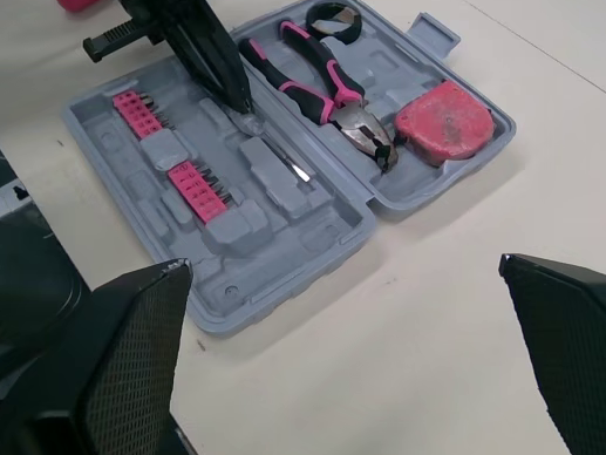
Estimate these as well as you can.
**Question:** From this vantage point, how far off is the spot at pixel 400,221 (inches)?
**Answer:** 11

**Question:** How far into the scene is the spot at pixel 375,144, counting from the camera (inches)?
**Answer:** 12

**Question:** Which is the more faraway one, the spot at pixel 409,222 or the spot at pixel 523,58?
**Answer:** spot at pixel 523,58

